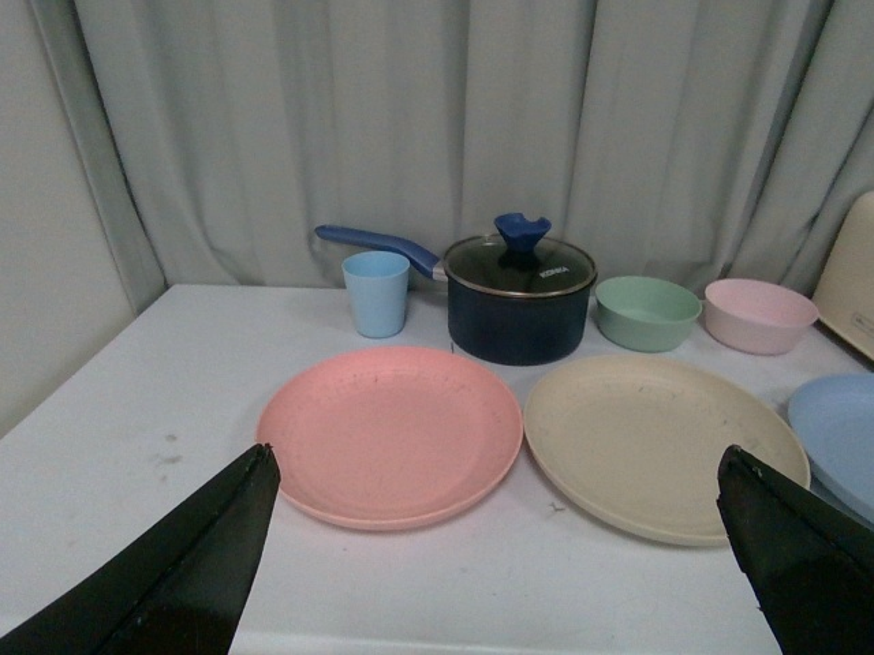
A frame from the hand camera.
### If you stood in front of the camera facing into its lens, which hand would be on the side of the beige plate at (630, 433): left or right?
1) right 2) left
2) left

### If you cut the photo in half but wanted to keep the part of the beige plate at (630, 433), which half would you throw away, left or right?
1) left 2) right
1) left

